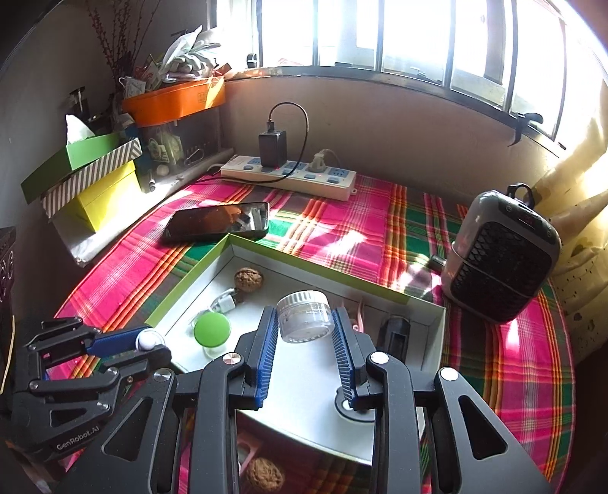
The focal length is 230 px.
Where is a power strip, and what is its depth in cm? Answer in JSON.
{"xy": [336, 182], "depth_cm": 36.5}
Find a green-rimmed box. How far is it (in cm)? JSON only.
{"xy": [298, 409], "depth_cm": 15.8}
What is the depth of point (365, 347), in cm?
8.6
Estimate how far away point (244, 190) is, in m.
0.40
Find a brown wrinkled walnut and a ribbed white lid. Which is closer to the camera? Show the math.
Brown wrinkled walnut: pixel (247, 278), depth ≈ 22.5 cm
Ribbed white lid: pixel (309, 295), depth ≈ 11.1 cm
Depths: 11.1 < 22.5
Closer: ribbed white lid
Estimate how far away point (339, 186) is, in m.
0.36
